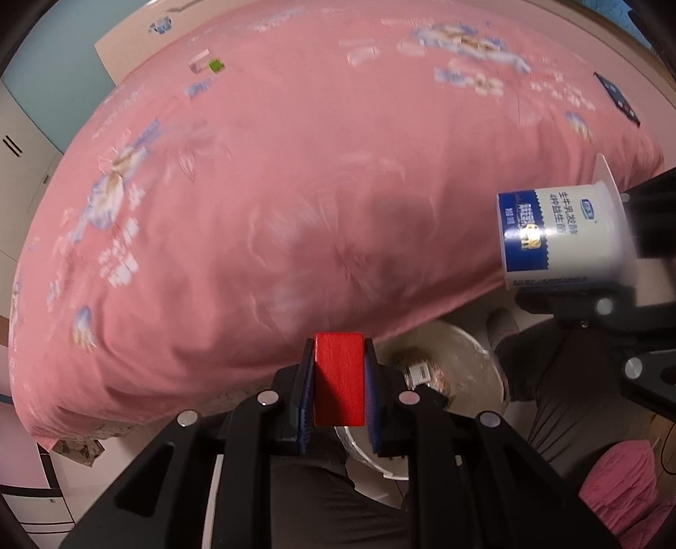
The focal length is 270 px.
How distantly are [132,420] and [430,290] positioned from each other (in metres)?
0.390

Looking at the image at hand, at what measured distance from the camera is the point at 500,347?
19.45 inches

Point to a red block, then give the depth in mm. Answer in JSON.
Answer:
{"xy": [339, 378], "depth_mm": 101}

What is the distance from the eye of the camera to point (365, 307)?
0.710 feet

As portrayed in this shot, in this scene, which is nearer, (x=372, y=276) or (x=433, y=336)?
(x=372, y=276)

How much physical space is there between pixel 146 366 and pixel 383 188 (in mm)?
250

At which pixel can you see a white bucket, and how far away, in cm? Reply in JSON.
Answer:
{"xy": [460, 363], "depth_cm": 40.3}

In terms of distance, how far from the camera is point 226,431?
65mm

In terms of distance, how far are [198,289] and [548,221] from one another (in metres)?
0.218

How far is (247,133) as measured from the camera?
0.726ft

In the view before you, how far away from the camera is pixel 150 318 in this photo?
179 mm

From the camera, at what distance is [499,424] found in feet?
0.191

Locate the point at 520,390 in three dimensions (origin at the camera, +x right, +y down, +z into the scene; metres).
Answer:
(0.306, 0.191, 0.337)

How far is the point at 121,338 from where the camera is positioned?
0.585ft

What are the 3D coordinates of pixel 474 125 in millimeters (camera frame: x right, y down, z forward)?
(117, -130, 182)

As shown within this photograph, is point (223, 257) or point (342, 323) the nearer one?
point (223, 257)

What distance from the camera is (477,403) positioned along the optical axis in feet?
1.226

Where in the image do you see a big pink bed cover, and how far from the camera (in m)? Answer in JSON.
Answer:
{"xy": [295, 190], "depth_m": 0.180}

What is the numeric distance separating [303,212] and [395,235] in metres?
0.066

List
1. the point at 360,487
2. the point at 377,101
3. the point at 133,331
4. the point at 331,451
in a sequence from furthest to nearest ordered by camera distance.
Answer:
the point at 360,487
the point at 331,451
the point at 377,101
the point at 133,331
